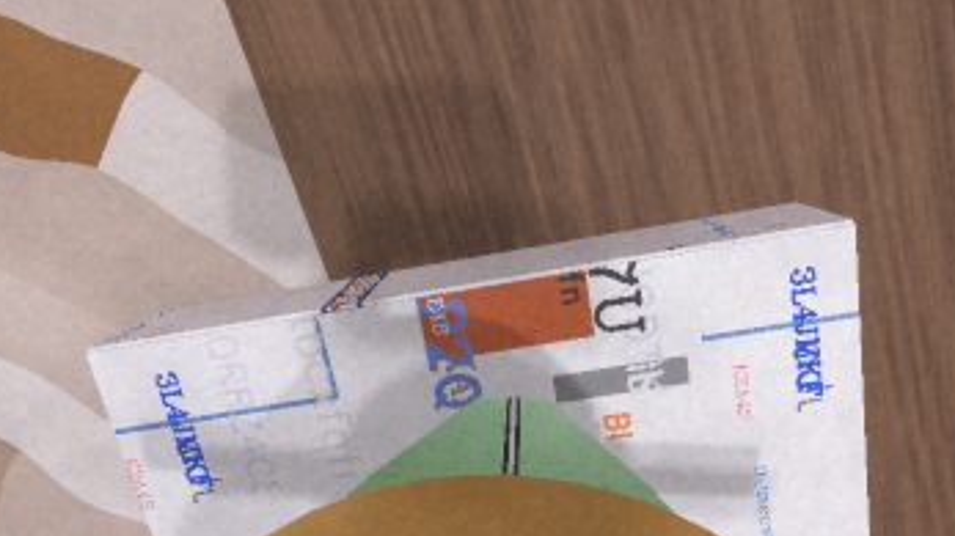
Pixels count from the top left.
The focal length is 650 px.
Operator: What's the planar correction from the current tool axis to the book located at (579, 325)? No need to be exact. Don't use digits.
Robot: right by fifteen millimetres, up by thirteen millimetres
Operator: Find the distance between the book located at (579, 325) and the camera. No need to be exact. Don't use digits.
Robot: one hundred fifty-one millimetres
